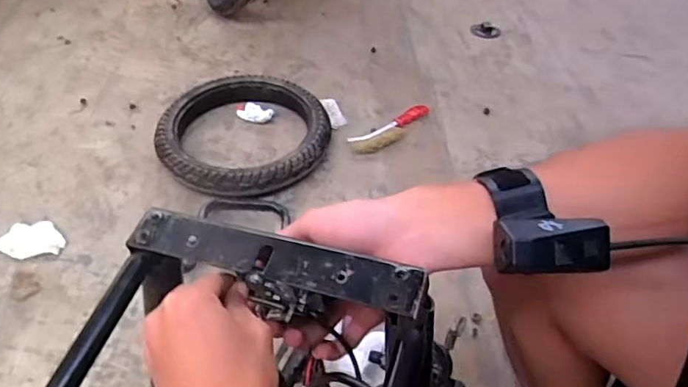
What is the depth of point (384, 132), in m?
1.184
